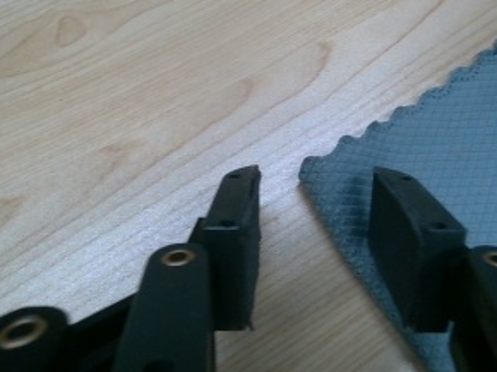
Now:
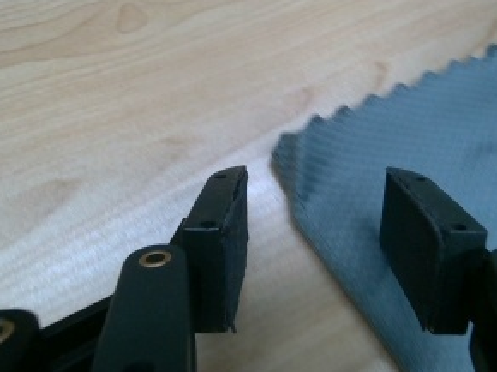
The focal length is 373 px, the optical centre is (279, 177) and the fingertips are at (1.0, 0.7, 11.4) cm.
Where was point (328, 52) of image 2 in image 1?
[269, 39]
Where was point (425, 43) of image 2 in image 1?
[372, 16]
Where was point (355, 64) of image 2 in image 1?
[297, 47]
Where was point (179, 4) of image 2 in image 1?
[116, 10]
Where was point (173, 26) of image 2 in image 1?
[112, 33]
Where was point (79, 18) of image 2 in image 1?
[19, 36]
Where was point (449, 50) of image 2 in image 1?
[399, 20]
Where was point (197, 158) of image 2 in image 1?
[137, 163]
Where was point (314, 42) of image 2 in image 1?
[254, 30]
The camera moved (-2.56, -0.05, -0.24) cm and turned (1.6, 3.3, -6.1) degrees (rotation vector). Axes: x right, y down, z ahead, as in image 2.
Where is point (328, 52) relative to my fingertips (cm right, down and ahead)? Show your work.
Match in image 1: (269, 39)
Lens distortion: small
Without the rotation = (269, 39) rotated by (-1.6, -3.3, 6.1) degrees = (262, 49)
Disparity in x = 262 - 328 = -66 px
Pixels from centre = 262 - 279 = -17 px
Depth = (focal length * move right - pixels from centre * move ahead) / disparity = (373 * (-2.56) - (-17) * (-0.24)) / (-66) = (-954.88 - 4.08) / (-66) = -958.96 / (-66) = 14.5 cm
Right of the camera = (x - centre x) * depth / focal length = (328 - 279) * 14.5 / 373 = 1.9 cm
Down from the camera = (y - centre y) * depth / focal length = (52 - 177) * 14.5 / 373 = -4.9 cm
Offset = (right, down, depth) - fingertips = (1.9, -4.9, 14.5) - (1.0, 0.7, 11.4) = (0.9, -5.6, 3.1) cm
Would closing now pinch that exact spot? no
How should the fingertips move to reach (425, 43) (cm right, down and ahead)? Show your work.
Match in image 1: (372, 16)
Lens distortion: small
Without the rotation = (372, 16) rotated by (-1.6, -3.3, 6.1) degrees = (364, 40)
Disparity in x = 364 - 425 = -61 px
Pixels from centre = 364 - 279 = 85 px
Depth = (focal length * move right - pixels from centre * move ahead) / disparity = (373 * (-2.56) - 85 * (-0.24)) / (-61) = (-954.88 - (-20.4)) / (-61) = -934.48 / (-61) = 15.3 cm
Right of the camera = (x - centre x) * depth / focal length = (425 - 279) * 15.3 / 373 = 6.0 cm
Down from the camera = (y - centre y) * depth / focal length = (43 - 177) * 15.3 / 373 = -5.5 cm
Offset = (right, down, depth) - fingertips = (6.0, -5.5, 15.3) - (1.0, 0.7, 11.4) = (5.0, -6.2, 3.9) cm
Would closing now pinch that exact spot? no
